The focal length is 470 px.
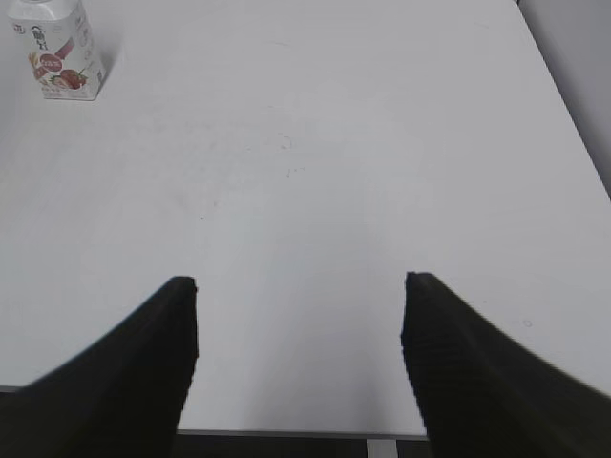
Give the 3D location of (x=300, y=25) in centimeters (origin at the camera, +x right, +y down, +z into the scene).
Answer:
(-1.0, -24.9, 62.8)

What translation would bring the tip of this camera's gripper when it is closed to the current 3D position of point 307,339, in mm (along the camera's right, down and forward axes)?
(1, 74, 244)

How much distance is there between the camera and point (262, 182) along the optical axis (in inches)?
18.06

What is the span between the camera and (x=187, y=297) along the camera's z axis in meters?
0.108

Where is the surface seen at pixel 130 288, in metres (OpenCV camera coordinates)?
(-0.144, 0.063, 0.384)

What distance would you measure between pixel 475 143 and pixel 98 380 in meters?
0.492

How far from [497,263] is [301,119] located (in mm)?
250

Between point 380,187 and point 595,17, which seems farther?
point 595,17

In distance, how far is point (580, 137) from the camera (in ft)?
1.814

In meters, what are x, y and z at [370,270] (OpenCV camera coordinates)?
(0.055, 0.051, 0.405)

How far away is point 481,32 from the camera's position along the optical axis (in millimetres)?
637

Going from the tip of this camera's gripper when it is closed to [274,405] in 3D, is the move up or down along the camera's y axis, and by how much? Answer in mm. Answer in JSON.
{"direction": "down", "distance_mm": 113}

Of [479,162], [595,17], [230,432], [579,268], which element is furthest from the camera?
[595,17]

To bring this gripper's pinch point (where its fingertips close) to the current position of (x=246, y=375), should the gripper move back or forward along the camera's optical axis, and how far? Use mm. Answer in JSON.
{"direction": "forward", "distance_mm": 225}

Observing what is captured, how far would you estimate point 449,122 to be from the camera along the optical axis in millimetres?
524

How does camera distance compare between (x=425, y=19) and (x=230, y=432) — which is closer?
(x=230, y=432)

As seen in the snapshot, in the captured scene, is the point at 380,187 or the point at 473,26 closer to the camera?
the point at 380,187

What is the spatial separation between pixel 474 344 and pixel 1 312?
39.2 cm

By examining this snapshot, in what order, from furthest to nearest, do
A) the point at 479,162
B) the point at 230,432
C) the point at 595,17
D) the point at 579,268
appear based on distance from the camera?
the point at 595,17 → the point at 479,162 → the point at 579,268 → the point at 230,432

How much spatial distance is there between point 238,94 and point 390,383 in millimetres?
352

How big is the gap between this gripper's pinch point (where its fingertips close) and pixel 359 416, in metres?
0.246

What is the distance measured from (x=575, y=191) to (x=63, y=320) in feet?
1.571

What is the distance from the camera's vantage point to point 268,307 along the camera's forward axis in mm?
379

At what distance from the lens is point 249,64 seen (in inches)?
22.53

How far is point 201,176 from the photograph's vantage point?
1.506 ft

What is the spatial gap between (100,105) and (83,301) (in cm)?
23.8

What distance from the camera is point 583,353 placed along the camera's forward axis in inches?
14.50
